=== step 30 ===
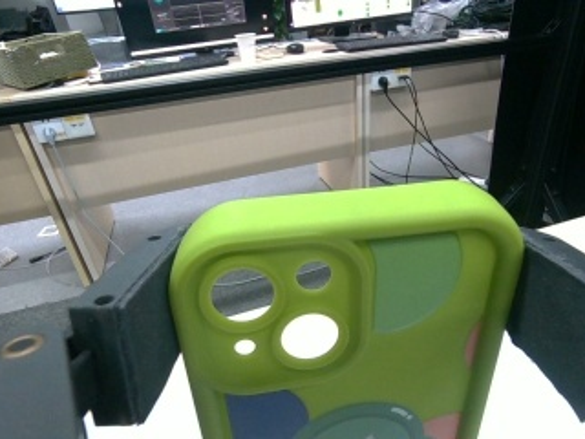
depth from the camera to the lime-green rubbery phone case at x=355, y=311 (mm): 86
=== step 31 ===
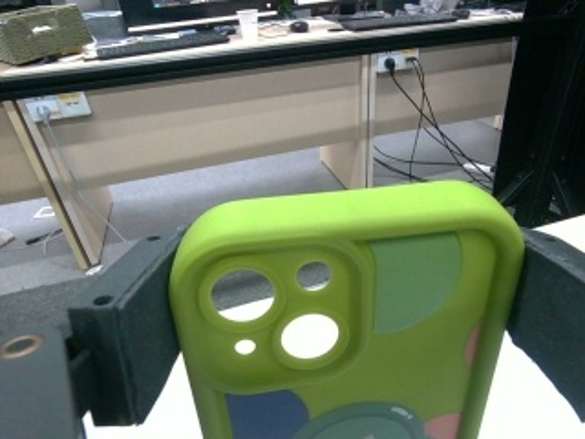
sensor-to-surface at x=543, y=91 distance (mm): 1202
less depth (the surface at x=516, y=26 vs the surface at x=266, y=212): surface at x=266, y=212
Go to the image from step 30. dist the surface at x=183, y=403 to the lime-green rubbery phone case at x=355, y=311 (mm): 317
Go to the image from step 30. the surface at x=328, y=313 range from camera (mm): 86
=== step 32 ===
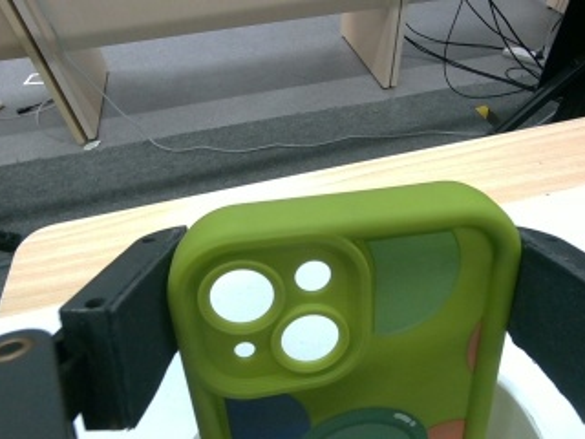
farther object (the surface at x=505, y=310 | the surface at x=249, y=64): surface at x=249, y=64
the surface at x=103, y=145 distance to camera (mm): 1515
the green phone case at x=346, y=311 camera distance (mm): 85
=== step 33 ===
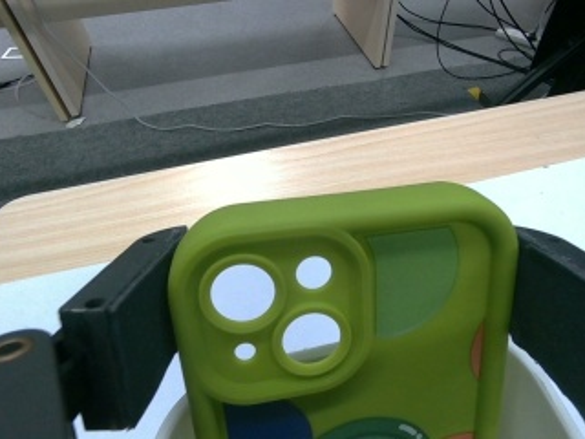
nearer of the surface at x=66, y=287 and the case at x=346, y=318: case at x=346, y=318
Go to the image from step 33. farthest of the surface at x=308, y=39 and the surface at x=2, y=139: surface at x=308, y=39
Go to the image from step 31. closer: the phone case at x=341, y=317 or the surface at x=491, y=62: phone case at x=341, y=317
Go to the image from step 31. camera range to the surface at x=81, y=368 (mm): 66
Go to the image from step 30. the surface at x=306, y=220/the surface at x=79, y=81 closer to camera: surface at x=306, y=220
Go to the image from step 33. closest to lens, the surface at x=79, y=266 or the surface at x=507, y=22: surface at x=79, y=266
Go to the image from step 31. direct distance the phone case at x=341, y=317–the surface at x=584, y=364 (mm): 47
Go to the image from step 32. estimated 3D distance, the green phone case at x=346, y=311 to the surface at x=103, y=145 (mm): 1627
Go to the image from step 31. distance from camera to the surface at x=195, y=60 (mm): 916
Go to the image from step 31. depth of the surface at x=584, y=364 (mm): 70
